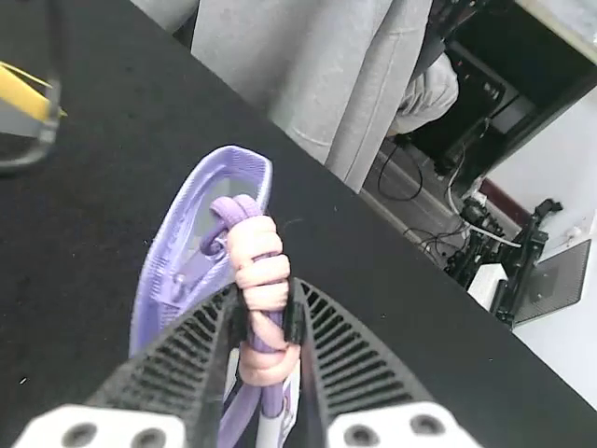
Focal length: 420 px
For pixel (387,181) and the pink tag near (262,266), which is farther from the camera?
Pixel (387,181)
